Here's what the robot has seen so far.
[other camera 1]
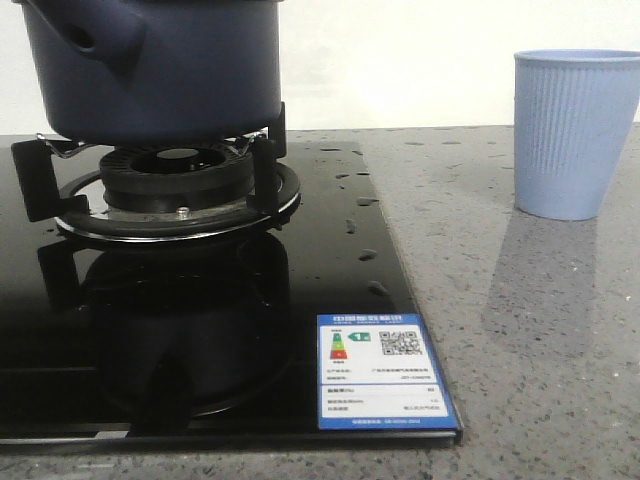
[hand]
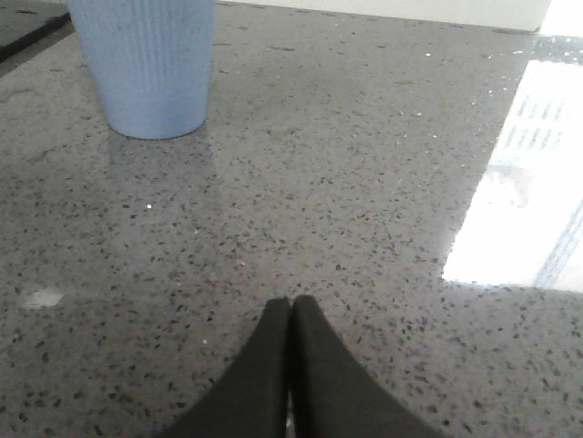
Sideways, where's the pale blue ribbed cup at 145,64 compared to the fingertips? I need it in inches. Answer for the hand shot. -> 2.8 inches left.
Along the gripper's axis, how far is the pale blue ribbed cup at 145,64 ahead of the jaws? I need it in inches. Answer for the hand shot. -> 5.1 inches.
